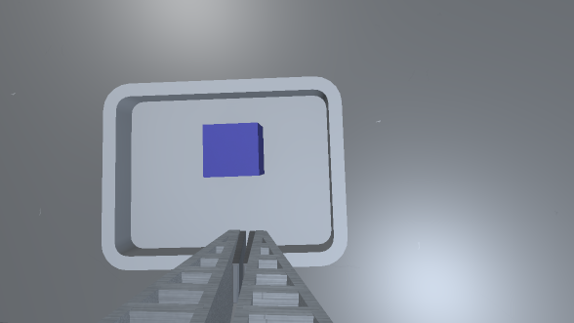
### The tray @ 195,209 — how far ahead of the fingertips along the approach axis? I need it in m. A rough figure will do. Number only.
0.13

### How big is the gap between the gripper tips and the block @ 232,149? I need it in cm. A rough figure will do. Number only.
11

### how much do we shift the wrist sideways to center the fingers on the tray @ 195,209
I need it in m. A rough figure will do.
left: 0.05

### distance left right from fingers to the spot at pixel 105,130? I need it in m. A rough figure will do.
left: 0.10

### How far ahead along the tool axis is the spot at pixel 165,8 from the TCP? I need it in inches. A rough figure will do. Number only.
7

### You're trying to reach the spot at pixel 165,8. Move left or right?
left

